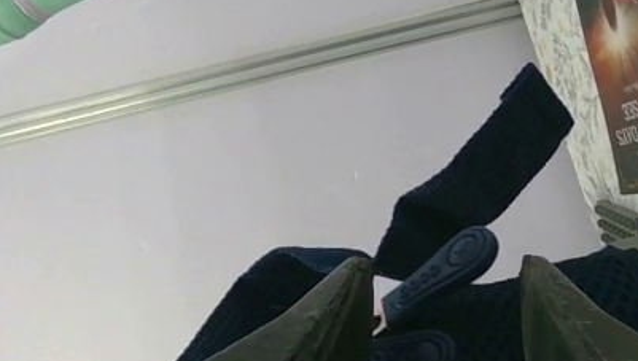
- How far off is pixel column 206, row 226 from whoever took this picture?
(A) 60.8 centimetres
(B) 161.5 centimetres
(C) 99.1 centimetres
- C
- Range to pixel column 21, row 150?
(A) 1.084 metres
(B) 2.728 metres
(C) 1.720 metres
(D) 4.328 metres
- A
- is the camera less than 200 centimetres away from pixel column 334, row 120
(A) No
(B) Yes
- B
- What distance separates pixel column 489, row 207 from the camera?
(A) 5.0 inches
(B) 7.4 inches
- B
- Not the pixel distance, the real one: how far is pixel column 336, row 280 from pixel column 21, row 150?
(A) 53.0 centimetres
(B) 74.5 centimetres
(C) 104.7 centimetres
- C
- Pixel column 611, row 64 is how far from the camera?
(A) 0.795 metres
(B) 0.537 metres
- B
